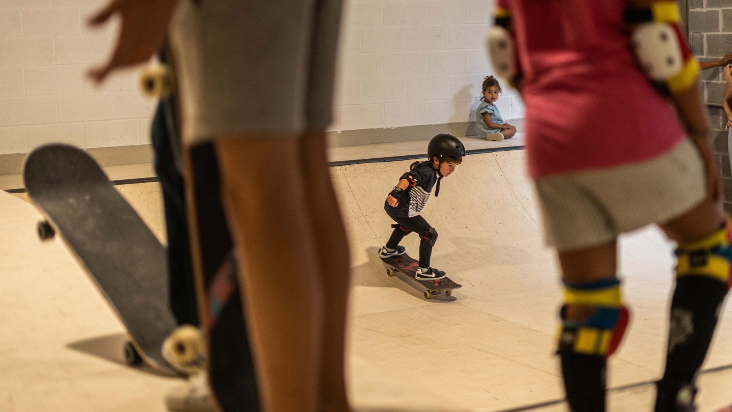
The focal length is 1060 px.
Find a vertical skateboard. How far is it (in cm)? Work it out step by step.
Location: (208, 273)
Edge pixels: (170, 65), (231, 408)
Size in pixels = √((231 − 170)² + (408 − 65)²) = 348 px
Real size ≈ 86.4 cm
Depth = focal length × real size / size in pixels = 1060 × 86.4 / 348 = 263.2 cm
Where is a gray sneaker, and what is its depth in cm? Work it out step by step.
Location: (192, 396)
Edge pixels: (165, 399), (211, 393)
Size in pixels = √((211 − 165)² + (399 − 393)²) = 46 px
Real size ≈ 13.1 cm
Depth = focal length × real size / size in pixels = 1060 × 13.1 / 46 = 301.9 cm
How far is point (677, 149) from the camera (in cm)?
257.6
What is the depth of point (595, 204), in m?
2.57
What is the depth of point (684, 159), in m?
2.58
